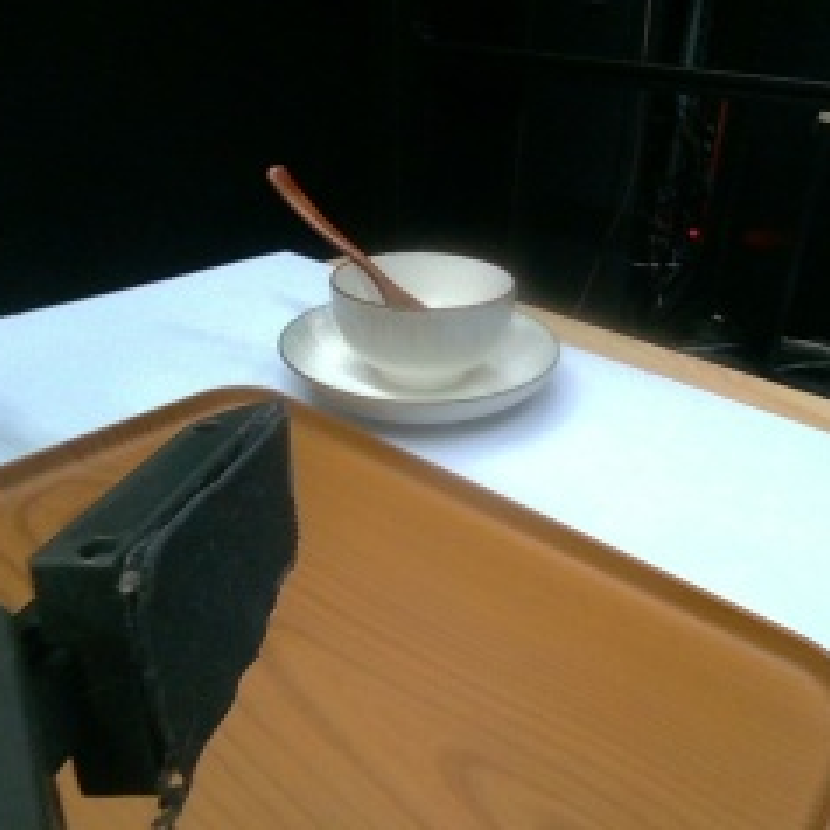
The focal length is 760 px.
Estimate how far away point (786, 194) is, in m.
2.024
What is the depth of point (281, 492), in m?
0.091
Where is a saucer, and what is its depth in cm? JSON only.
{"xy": [348, 383], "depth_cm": 47.3}
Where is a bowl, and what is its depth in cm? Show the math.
Location: (432, 344)
Edges: (337, 320), (509, 320)
Apparent size = 509 − 337 = 172 px
Physical size ≈ 10.0 cm
Depth = focal length × physical size / apparent size = 760 × 10.0 / 172 = 44.2 cm
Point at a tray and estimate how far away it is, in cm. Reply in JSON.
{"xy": [499, 681], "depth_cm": 28.1}
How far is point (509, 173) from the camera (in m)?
1.677
